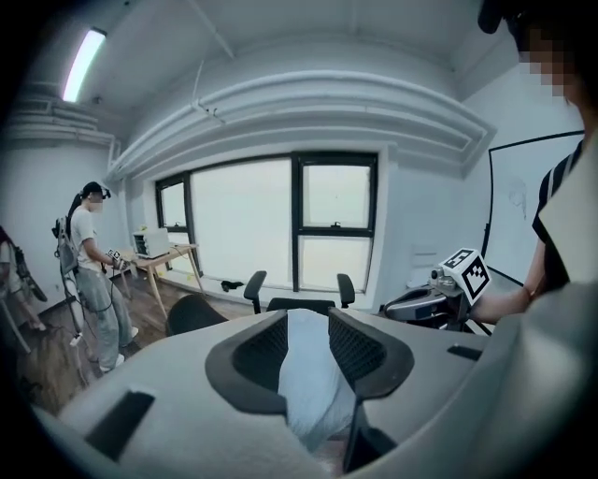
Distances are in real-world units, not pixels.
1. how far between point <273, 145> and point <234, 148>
approx. 0.413m
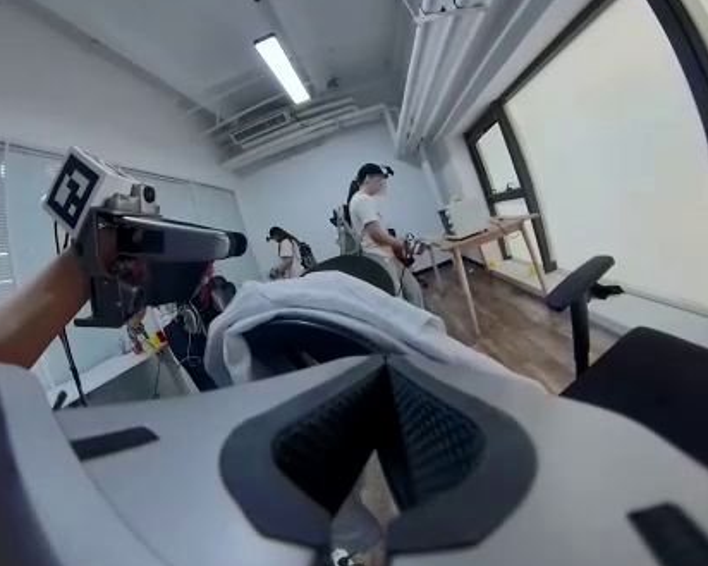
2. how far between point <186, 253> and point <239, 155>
approx. 4.130m
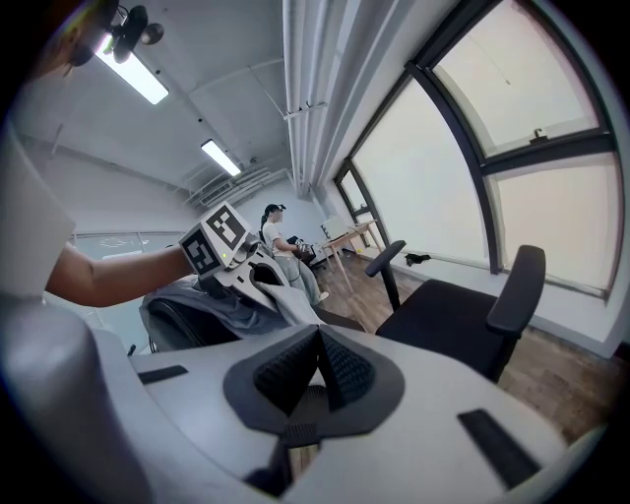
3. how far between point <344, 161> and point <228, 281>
approx. 2.592m
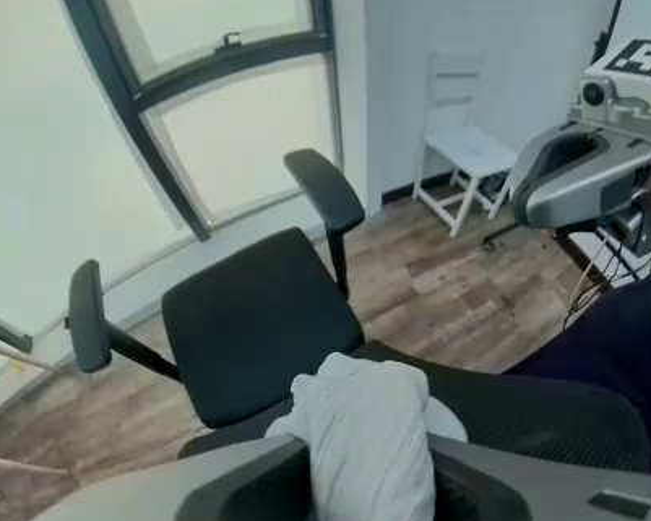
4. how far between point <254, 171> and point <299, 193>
approx. 0.313m
